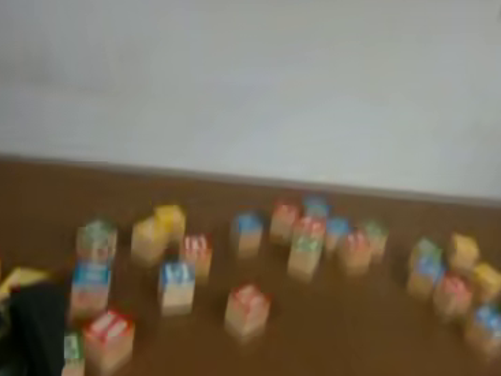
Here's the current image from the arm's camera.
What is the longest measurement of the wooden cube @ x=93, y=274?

1.9 inches

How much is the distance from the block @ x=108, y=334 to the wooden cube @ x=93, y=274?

2.9 inches

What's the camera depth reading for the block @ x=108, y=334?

14.2 inches

